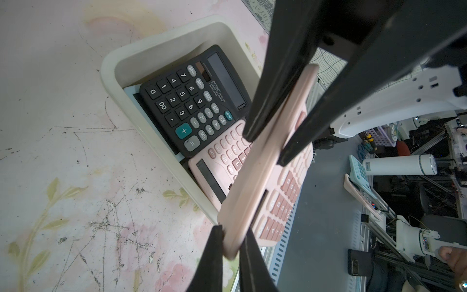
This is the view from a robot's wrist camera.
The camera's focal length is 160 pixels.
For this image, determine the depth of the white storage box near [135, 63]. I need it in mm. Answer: about 199 millimeters
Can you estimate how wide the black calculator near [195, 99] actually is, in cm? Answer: about 15.4 centimeters
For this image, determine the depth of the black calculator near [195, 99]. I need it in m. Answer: about 0.255 meters
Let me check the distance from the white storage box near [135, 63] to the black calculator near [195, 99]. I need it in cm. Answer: about 8.7 centimeters
